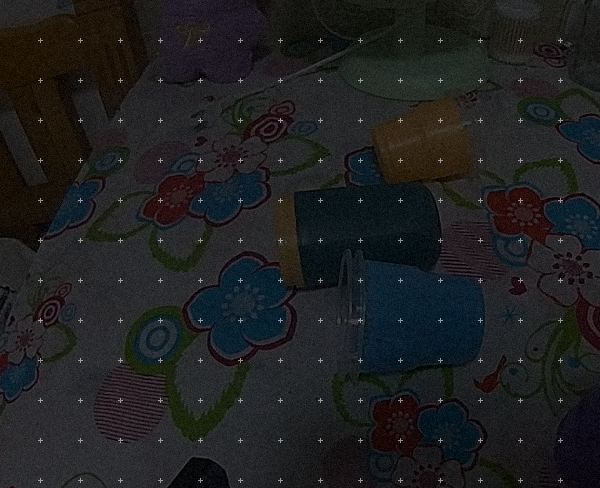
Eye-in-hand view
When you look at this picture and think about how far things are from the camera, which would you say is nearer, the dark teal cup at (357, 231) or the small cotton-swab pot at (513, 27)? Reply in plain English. Pretty sure it's the dark teal cup.
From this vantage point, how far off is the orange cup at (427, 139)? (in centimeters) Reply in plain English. Around 40.4 cm.
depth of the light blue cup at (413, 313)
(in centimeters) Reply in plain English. 28.3 cm or so.
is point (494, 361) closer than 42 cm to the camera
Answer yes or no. Yes.
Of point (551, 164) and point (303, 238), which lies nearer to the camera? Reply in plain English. Looks like point (303, 238).
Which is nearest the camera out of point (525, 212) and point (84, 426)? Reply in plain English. Point (84, 426).
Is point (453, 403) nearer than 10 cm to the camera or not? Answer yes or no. No.
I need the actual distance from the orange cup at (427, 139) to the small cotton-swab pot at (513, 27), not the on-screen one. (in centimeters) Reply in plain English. Estimated: 27.8 cm.
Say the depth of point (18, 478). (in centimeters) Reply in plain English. 30.6 cm or so.
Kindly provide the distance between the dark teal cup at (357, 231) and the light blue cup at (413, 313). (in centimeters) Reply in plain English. 8.2 cm or so.
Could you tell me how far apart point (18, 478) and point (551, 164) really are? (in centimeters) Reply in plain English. My estimate is 50.6 cm.
